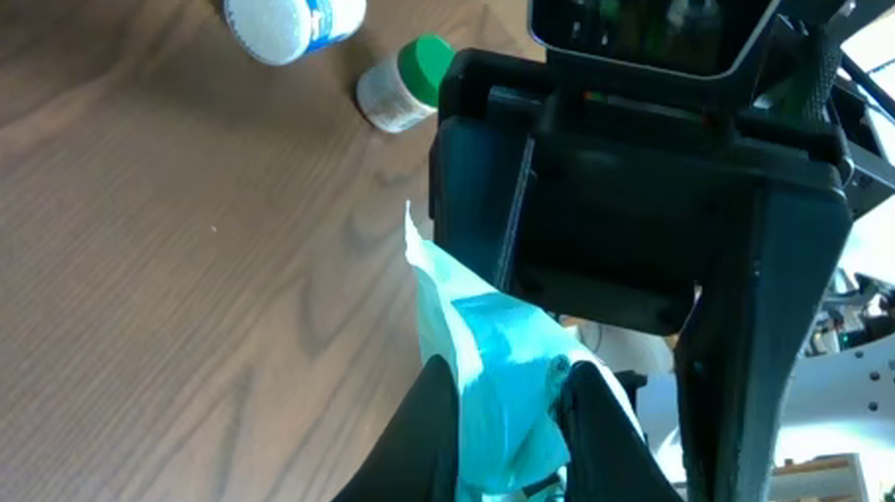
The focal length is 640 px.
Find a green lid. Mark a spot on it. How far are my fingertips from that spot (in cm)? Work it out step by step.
Where the fingertips would meet: at (512, 396), depth ≈ 9.5 cm
Green lid: at (427, 54), depth ≈ 57.2 cm
Ahead = object depth − fingertip depth = 57.2 − 9.5 = 47.7 cm
Right of the fingertips ≈ -8.0 cm
Down from the fingertips ≈ -13.7 cm
Total distance = √(ahead² + right² + down²) = √(47.7² + (-8.0)² + (-13.7)²) = 50.3 cm
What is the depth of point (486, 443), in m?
0.079
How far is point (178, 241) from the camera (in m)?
0.412
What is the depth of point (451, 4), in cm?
81.8
